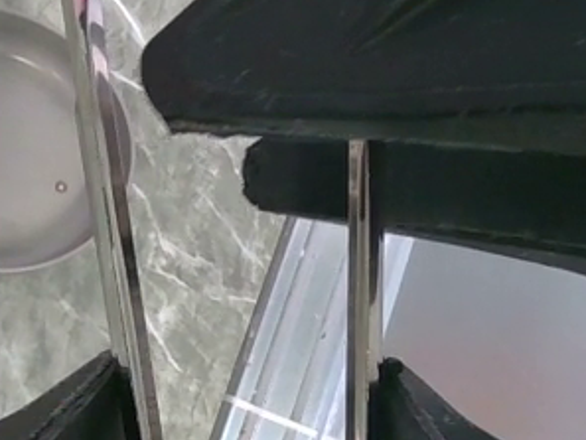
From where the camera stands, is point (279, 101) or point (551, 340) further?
point (551, 340)

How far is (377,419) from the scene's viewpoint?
129 millimetres

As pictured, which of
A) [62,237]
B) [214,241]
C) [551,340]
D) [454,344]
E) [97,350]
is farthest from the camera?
[551,340]

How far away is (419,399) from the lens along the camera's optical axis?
4.58 inches

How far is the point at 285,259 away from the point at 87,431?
1.044 ft

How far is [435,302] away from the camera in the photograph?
50.3 centimetres

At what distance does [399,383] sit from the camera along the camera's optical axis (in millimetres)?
125

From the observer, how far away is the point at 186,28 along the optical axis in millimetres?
119

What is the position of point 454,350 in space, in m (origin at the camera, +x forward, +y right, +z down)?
(0.513, 0.108, 0.087)

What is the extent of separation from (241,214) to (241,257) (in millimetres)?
23

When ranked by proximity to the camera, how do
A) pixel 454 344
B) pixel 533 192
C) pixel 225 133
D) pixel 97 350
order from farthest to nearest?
pixel 454 344 > pixel 97 350 > pixel 533 192 > pixel 225 133

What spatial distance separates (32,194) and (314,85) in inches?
9.88

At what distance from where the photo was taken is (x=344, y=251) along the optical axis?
457mm

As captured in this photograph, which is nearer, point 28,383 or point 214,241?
point 28,383

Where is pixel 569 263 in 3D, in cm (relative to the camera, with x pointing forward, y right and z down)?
(13.8, 4.9, 0.8)

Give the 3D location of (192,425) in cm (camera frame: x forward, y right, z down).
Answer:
(38.9, -5.2, 10.5)

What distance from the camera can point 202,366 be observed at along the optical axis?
39.4 cm

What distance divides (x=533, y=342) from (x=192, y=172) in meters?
0.307

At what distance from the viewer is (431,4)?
0.103 meters

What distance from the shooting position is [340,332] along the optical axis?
1.485ft

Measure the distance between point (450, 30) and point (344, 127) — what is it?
0.060ft

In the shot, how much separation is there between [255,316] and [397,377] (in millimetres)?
290

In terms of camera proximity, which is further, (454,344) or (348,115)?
(454,344)
